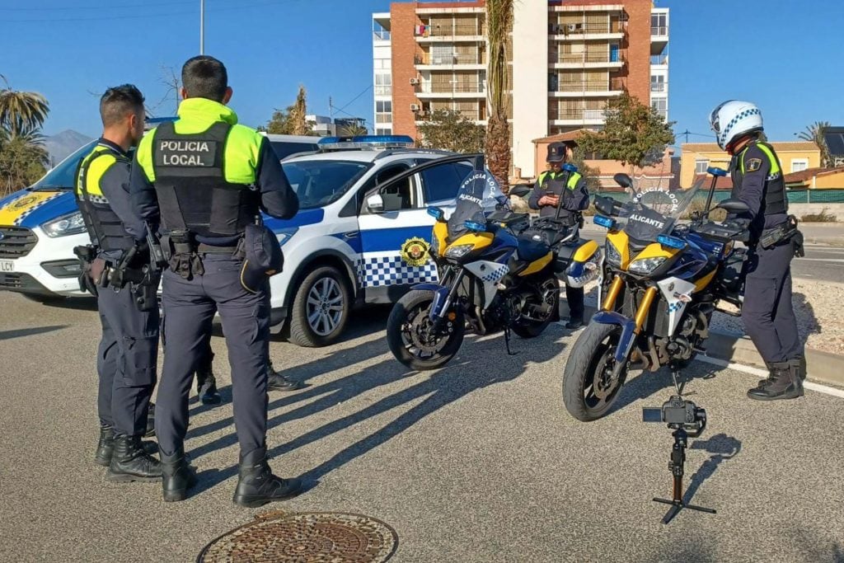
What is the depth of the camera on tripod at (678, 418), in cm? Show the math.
Opposite edges: (642, 408), (704, 429)
Real size: about 31.4 cm
Size in pixels = sqrt((704 - 642)^2 + (429 - 408)^2) = 65 px
Focal length: about 850 px
Distance = focal length * real size / size in pixels = 850 * 31.4 / 65 = 410.6 cm
